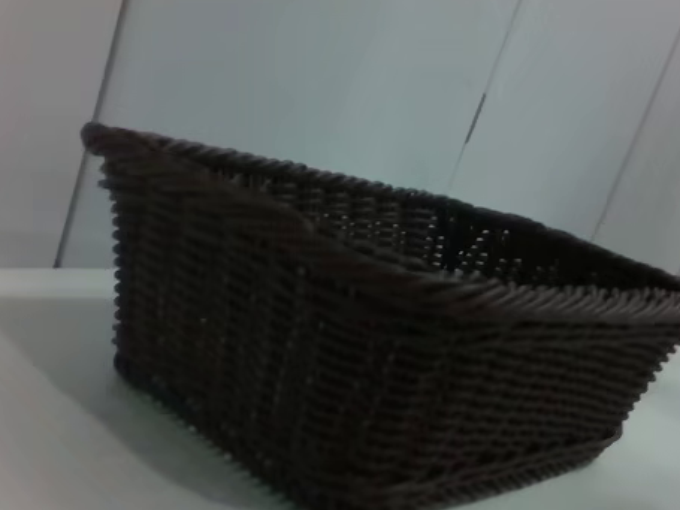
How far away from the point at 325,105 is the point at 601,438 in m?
0.298

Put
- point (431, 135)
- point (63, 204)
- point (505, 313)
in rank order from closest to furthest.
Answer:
point (505, 313) → point (63, 204) → point (431, 135)

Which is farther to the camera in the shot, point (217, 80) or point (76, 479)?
point (217, 80)

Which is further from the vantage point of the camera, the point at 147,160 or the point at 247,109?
the point at 247,109

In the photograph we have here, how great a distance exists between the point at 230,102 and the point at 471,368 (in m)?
0.310

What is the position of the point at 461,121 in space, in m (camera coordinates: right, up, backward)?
(0.099, 0.109, -0.756)

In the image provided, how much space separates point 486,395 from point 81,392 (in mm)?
167

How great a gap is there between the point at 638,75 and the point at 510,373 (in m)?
0.703

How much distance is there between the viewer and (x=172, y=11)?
1.702ft

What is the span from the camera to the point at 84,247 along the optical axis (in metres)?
0.539

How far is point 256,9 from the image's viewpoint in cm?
56.3

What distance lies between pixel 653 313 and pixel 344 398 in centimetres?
15.1

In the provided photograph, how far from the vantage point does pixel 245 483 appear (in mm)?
345

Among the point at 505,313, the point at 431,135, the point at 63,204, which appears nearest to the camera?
the point at 505,313

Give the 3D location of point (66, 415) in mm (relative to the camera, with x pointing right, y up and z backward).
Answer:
(-108, -63, -354)

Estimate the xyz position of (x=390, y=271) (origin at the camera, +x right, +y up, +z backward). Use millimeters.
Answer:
(16, -5, -282)

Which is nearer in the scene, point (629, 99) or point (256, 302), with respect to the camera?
point (256, 302)

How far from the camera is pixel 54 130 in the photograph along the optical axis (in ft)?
1.622

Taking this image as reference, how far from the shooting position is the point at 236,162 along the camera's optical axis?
1.502 feet

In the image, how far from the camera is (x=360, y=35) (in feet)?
2.084

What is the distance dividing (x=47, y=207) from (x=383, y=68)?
271 millimetres

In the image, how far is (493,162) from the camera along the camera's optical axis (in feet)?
2.672

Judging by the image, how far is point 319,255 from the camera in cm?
29.5
